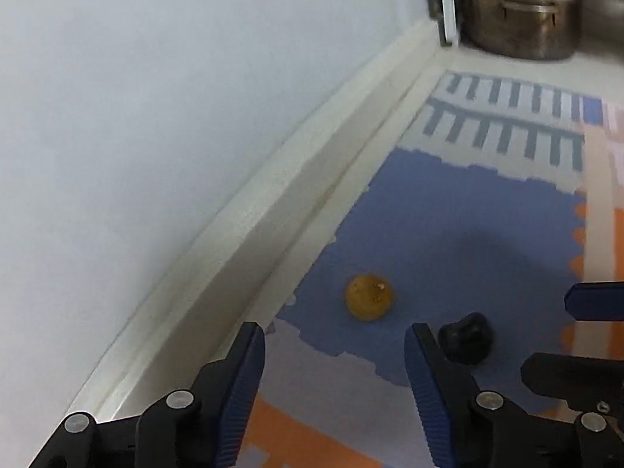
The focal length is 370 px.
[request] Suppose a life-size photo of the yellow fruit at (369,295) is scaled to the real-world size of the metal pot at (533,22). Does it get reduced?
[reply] No.
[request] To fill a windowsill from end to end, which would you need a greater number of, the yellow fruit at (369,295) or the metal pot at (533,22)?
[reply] The yellow fruit.
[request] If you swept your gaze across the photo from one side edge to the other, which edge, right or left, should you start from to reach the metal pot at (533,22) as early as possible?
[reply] Right.
